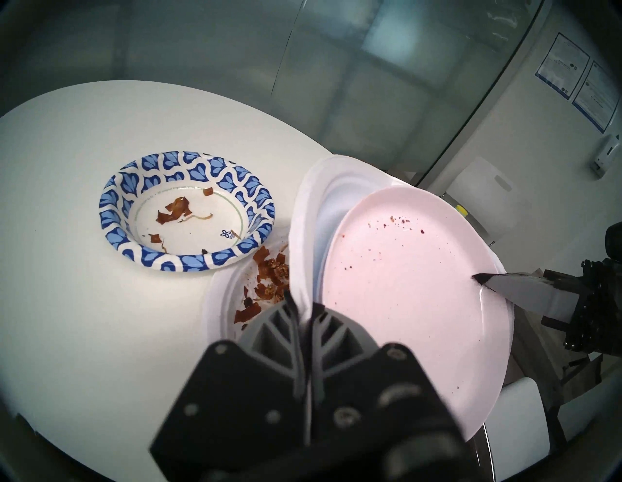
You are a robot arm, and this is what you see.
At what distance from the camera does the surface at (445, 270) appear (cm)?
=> 19.1 cm or so.
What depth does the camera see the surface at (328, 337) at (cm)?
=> The camera is 9.4 cm from the surface at (328, 337).
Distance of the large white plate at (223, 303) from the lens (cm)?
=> Depth: 22.1 cm.
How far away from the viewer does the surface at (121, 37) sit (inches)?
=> Approximately 16.2 in.
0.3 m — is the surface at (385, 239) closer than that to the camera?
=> Yes.
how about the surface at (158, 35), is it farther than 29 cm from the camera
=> Yes.
